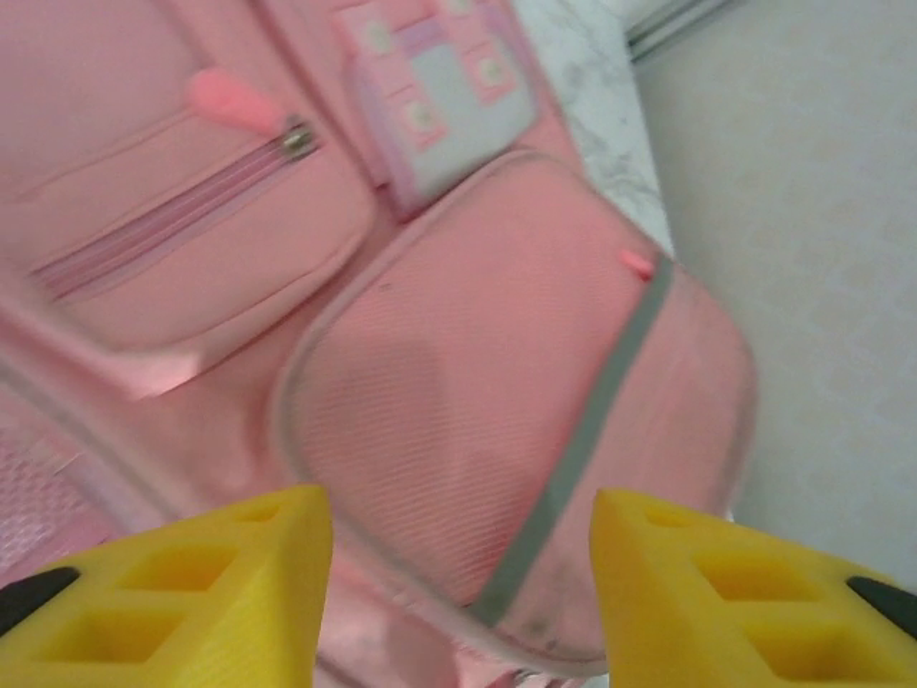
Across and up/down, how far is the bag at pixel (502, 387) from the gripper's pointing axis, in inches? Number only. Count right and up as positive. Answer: [0.5, -1.6]
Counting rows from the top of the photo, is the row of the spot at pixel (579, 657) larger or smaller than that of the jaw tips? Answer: larger
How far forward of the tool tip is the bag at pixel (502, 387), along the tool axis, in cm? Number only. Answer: 9.9
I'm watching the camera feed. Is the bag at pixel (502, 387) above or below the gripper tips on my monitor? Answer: above
